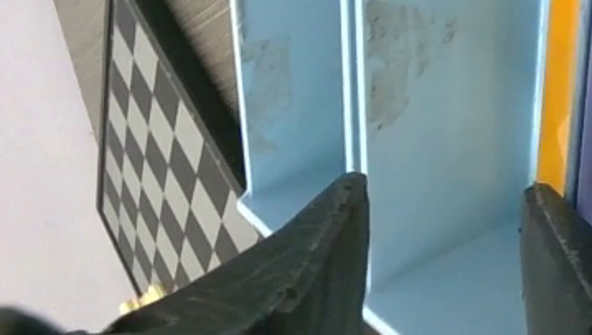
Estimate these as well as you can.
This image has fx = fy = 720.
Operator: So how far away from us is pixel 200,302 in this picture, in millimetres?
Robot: The camera is 87 millimetres from pixel 200,302.
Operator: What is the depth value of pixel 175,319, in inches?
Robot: About 3.1 inches.
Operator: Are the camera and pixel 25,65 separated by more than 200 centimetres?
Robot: no
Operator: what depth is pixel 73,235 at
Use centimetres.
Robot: It's 83.1 centimetres away.
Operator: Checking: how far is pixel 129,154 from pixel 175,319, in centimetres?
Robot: About 53.9 centimetres, straight-line.
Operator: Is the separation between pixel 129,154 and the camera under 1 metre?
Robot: yes
